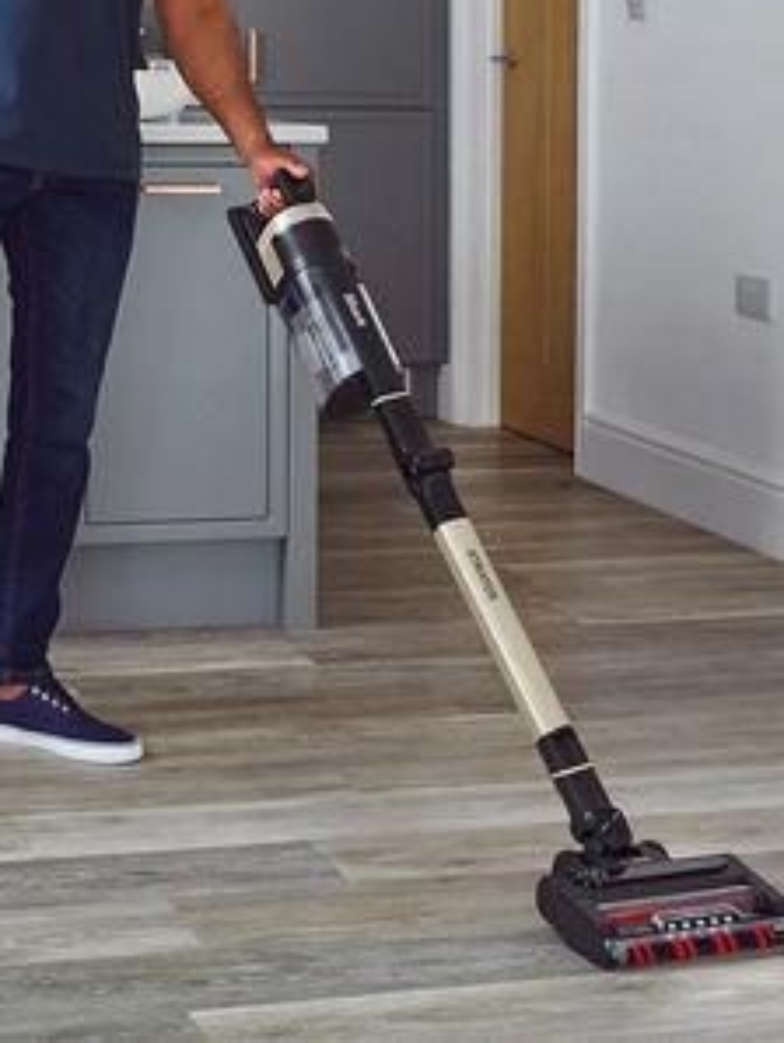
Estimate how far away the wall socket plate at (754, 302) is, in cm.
541.4
